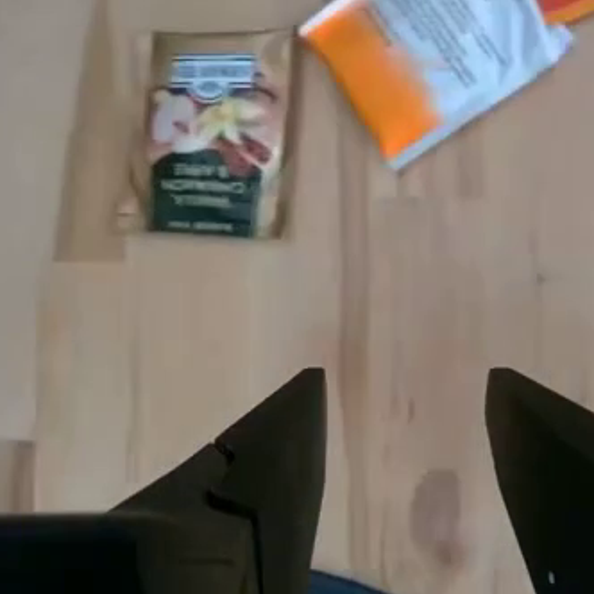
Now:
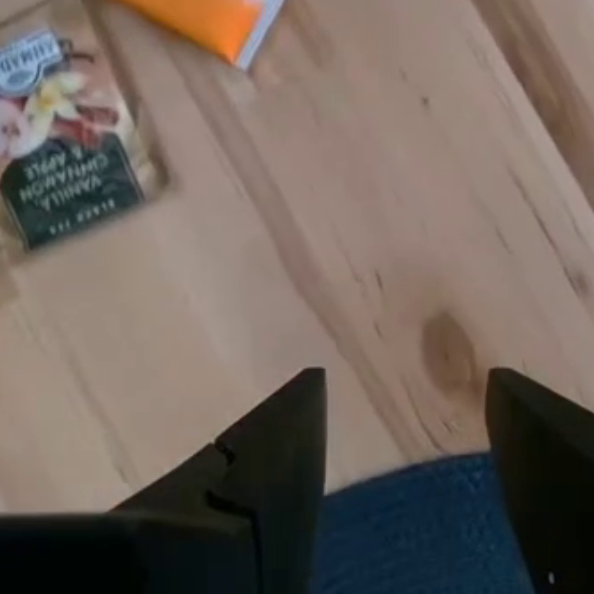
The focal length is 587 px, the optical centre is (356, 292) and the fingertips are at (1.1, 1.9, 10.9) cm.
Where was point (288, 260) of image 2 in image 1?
[345, 355]
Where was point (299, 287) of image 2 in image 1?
[342, 383]
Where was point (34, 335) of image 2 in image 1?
[120, 302]
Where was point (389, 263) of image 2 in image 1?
[427, 399]
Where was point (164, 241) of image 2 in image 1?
[254, 281]
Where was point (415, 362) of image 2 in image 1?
[404, 500]
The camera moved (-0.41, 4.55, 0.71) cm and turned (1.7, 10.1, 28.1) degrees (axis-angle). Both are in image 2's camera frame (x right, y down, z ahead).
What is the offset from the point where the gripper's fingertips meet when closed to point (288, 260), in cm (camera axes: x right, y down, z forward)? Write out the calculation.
Same point in image 1: (345, 355)
Lens distortion: small
With the camera's turn undone = (345, 355) rotated by (-1.7, -10.1, -28.1) degrees = (280, 396)
Disparity in y = 396 - 260 = 136 px
Pixels from centre = 396 - 292 = 104 px
Depth = (focal length · move down - pixels from centre · move ahead) / disparity = (587 · 4.55 - 104 · 0.71) / 136 = (2670.85 - 73.84) / 136 = 2597.01 / 136 = 19.1 cm
Right of the camera = (x - centre x) · depth / focal length = (288 - 356) · 19.1 / 587 = -2.2 cm
Down from the camera = (y - centre y) · depth / focal length = (260 - 292) · 19.1 / 587 = -1.0 cm
From the fingertips = (right, down, depth) - fingertips = (-2.2, -1.0, 19.1) - (1.1, 1.9, 10.9) = (-3.3, -2.9, 8.2) cm
Would the fingertips close on that exact spot? no
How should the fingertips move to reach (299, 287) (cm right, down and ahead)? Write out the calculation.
Same point in image 1: (342, 383)
Lens distortion: small
With the camera's turn undone = (342, 383) rotated by (-1.7, -10.1, -28.1) degrees = (291, 423)
Disparity in y = 423 - 287 = 136 px
Pixels from centre = 423 - 292 = 131 px
Depth = (focal length · move down - pixels from centre · move ahead) / disparity = (587 · 4.55 - 131 · 0.71) / 136 = (2670.85 - 93.01) / 136 = 2577.84 / 136 = 19.0 cm
Right of the camera = (x - centre x) · depth / focal length = (299 - 356) · 19.0 / 587 = -1.8 cm
Down from the camera = (y - centre y) · depth / focal length = (287 - 292) · 19.0 / 587 = -0.2 cm
From the fingertips = (right, down, depth) - fingertips = (-1.8, -0.2, 19.0) - (1.1, 1.9, 10.9) = (-2.9, -2.1, 8.1) cm
Would the fingertips close on that exact spot? no
